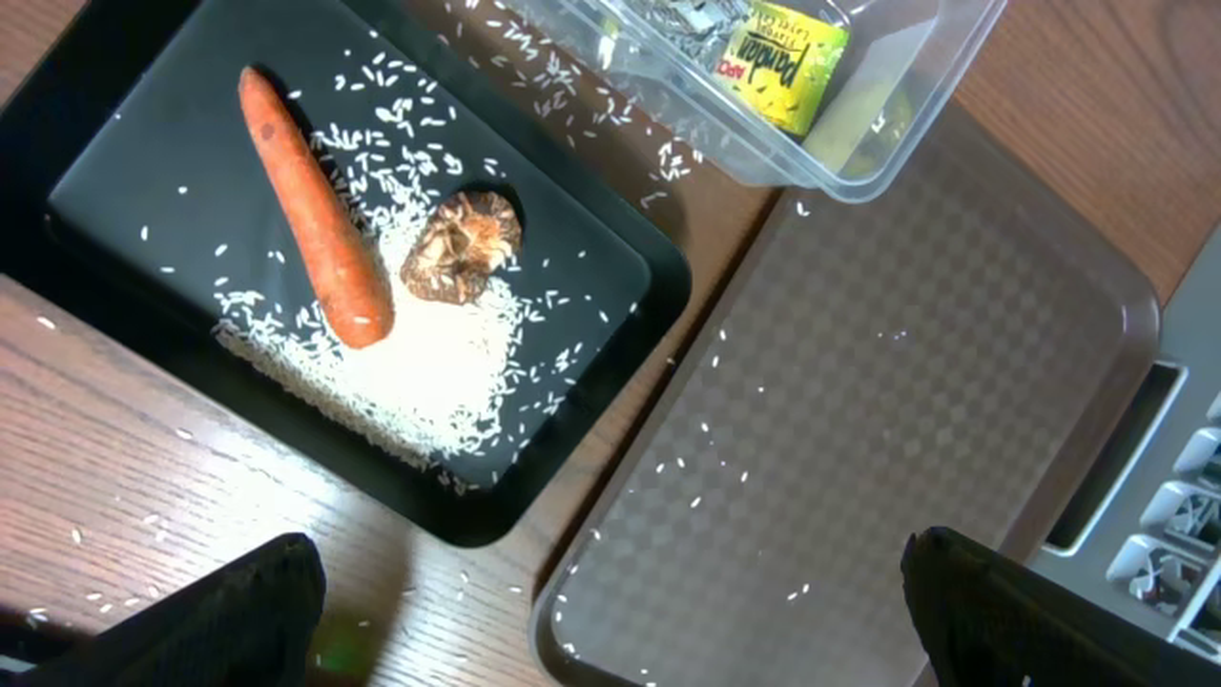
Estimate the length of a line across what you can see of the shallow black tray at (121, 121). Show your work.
Real size ≈ 19.5 cm
Opposite edges: (224, 403), (441, 46)
Apparent size = √((441 − 224)² + (403 − 46)²) = 418 px
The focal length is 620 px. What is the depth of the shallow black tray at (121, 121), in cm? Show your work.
Depth = focal length × real size / apparent size = 620 × 19.5 / 418 = 28.9 cm
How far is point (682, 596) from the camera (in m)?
0.383
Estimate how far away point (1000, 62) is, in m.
0.374
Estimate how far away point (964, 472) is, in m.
0.416
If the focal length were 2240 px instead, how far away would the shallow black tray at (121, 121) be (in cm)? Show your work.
Depth = focal length × real size / apparent size = 2240 × 19.5 / 418 = 104.5 cm
